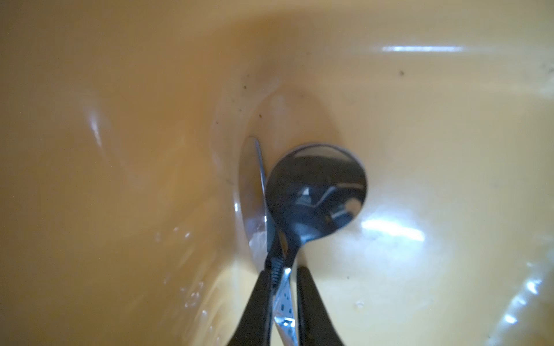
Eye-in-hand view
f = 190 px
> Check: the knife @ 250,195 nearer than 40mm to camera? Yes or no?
no
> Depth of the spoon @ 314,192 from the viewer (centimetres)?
7.3cm or so.
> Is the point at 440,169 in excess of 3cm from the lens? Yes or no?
yes
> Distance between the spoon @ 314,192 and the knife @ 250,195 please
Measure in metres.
Best guess: 0.027m.
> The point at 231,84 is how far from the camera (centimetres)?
It's roughly 6.8cm from the lens.
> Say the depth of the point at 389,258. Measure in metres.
Somewhere near 0.087m.
